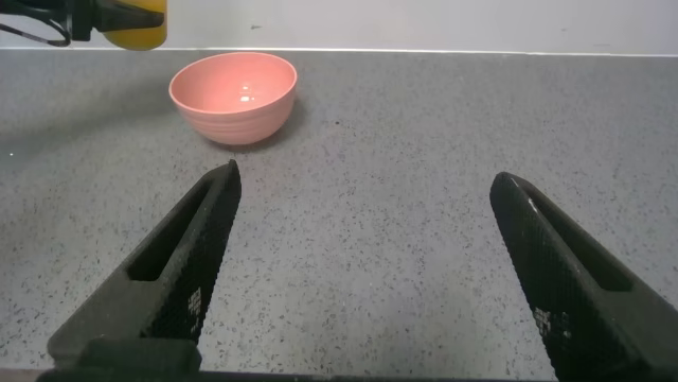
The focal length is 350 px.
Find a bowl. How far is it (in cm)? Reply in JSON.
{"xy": [231, 90], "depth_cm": 45.8}
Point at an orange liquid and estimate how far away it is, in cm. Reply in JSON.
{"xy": [144, 38], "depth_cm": 38.0}
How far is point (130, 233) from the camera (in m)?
0.33
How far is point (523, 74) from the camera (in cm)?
55.6
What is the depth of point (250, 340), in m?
0.26
